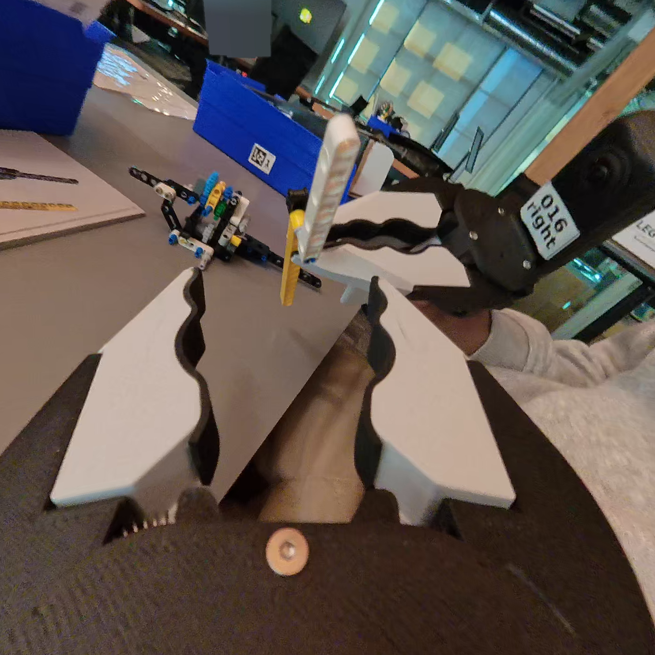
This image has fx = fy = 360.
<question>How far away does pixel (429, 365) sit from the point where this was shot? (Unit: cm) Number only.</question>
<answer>9.2</answer>
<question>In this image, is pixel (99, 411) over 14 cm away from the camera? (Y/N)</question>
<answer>N.</answer>
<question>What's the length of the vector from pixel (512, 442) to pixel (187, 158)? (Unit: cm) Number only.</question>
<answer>50.7</answer>
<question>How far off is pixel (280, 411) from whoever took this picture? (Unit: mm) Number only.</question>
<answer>226</answer>
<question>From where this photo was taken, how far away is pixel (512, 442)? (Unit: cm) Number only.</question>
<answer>7.5</answer>
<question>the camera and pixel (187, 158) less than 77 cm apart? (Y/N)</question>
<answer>Y.</answer>
